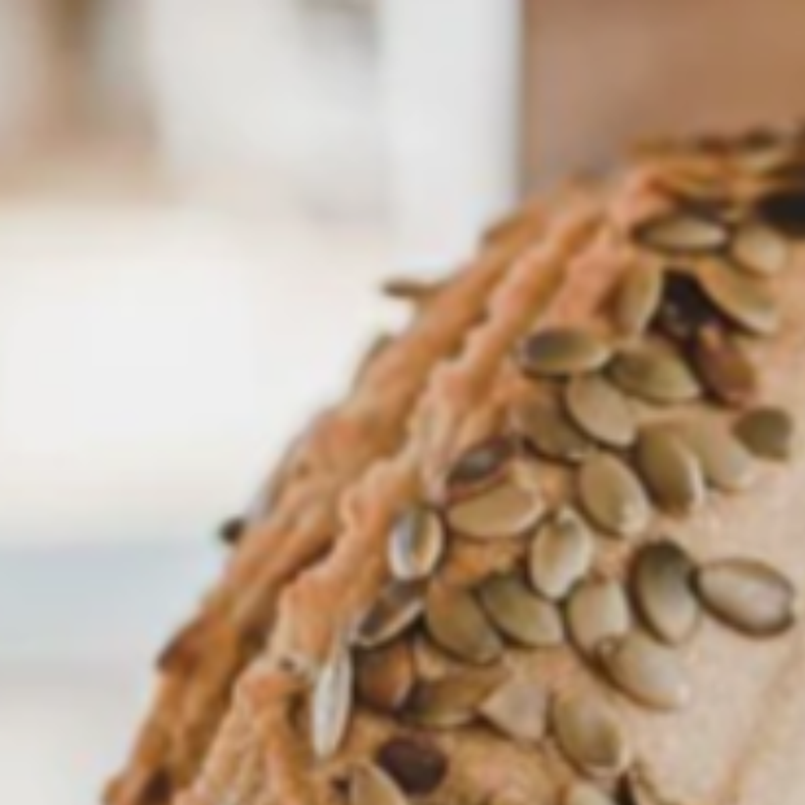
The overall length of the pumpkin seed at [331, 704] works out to 0.015 m.
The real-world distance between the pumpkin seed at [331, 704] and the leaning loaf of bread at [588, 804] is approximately 0.035 m.
